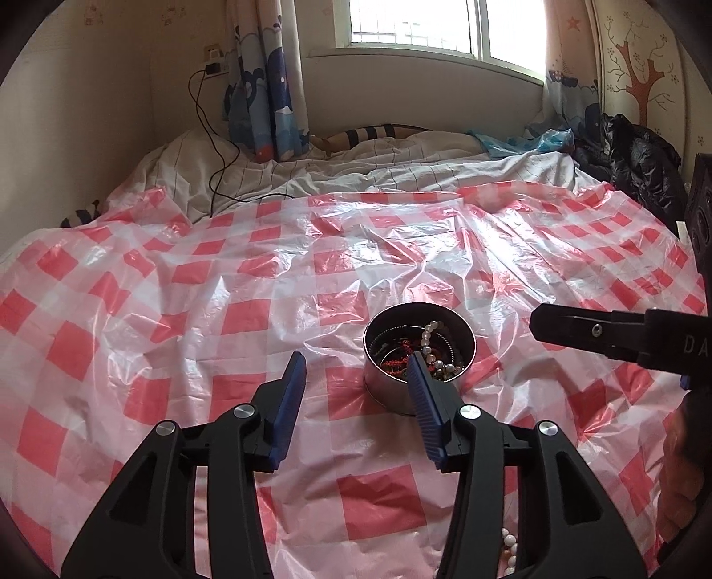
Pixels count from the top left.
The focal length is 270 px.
Figure out the depth difference between pixel column 285, row 95 and the closer pixel column 464, row 299
a: 650 mm
b: 333 mm
-> b
How far from pixel column 464, row 299 is pixel column 567, row 172?
a: 1651 mm
b: 1156 mm
c: 810 mm
d: 567 mm
-> c
Check whether the distance from the camera to pixel column 491, row 208 is below 800 mm.
a: No
b: Yes
-> b
Is the distance from the camera to pixel column 148, row 269 smaller than the distance from the camera to pixel column 501, row 81?
a: No
b: Yes
-> b
Please give distance of pixel column 491, row 208 from pixel column 148, row 269.
a: 676 mm
b: 1030 mm
c: 2392 mm
d: 1569 mm
-> a
Compute the depth of pixel column 159, row 334 in camera coordinates.
a: 61 mm
b: 584 mm
c: 129 mm
d: 275 mm
-> d
How far from the camera would you say pixel column 567, row 172 is?
a: 323 mm
b: 661 mm
c: 1353 mm
-> b
